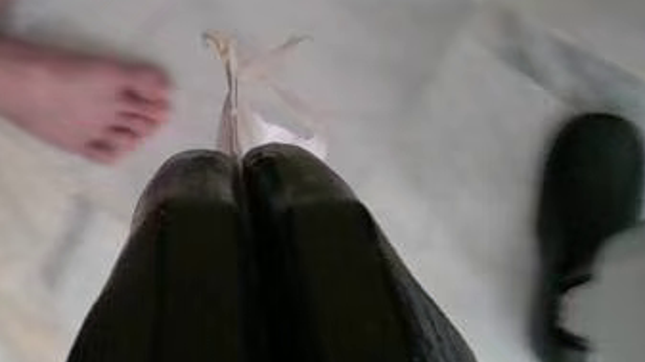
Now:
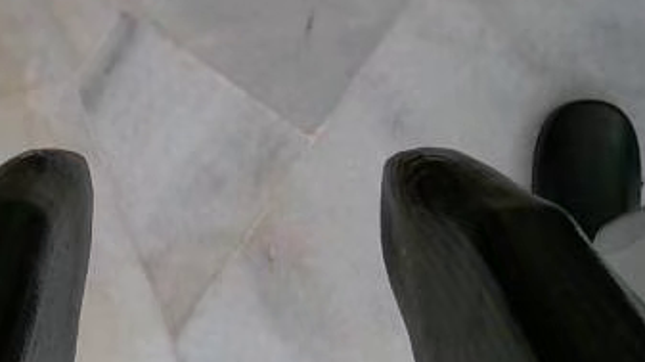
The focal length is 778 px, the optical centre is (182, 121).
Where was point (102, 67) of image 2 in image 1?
[59, 249]
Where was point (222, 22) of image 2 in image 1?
hidden
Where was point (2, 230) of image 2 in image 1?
on the gripper
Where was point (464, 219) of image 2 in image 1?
on the gripper
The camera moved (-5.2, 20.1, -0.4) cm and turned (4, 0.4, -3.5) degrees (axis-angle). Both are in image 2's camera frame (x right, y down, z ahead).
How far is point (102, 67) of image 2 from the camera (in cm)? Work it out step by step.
Same point in image 1: (59, 249)
Lens distortion: small
With the camera's turn undone = (59, 249) rotated by (-4, -0.4, 3.5) degrees = (42, 298)
Disparity in y = 298 - 67 = 231 px
Pixels from centre = 298 - 121 = 177 px
Depth = (focal length * move down - pixels from centre * move ahead) / disparity = (778 * 20.1 - 177 * (-0.4)) / 231 = (15637.8 - (-70.8)) / 231 = 15708.6 / 231 = 68.0 cm
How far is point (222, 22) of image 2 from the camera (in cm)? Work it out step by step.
Same point in image 1: hidden, so can't triangulate
Depth by eye ≈ 64.8 cm
